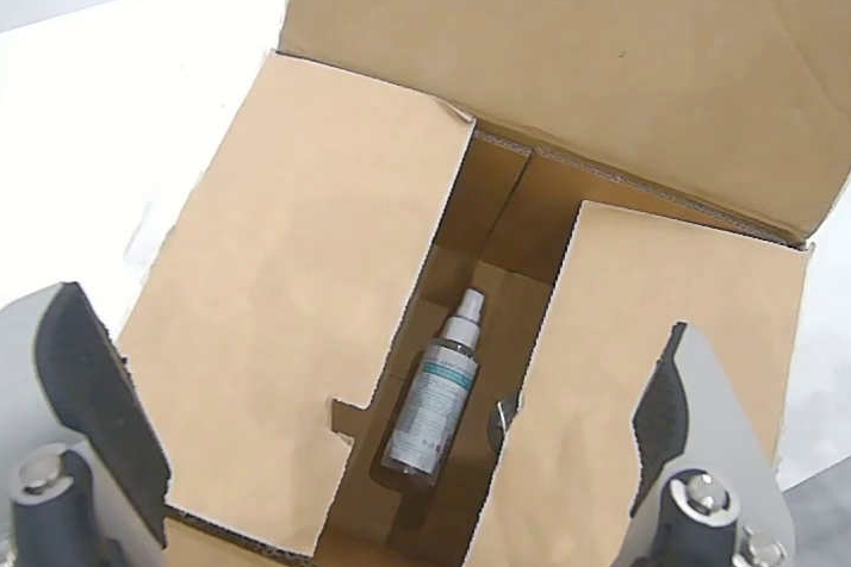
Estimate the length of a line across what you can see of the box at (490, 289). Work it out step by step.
Physical size ~ 30.4 cm
Opposite edges: (196, 187), (783, 392)
Apparent size = sqrt((783 - 196)**2 + (392 - 187)**2) = 622 px
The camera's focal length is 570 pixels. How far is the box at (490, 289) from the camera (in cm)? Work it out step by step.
Depth = focal length * physical size / apparent size = 570 * 30.4 / 622 = 27.9 cm
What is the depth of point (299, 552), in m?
0.23
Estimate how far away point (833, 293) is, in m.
0.46
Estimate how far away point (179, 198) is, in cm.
45.3
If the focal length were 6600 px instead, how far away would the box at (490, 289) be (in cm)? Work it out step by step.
Depth = focal length * physical size / apparent size = 6600 * 30.4 / 622 = 322.6 cm
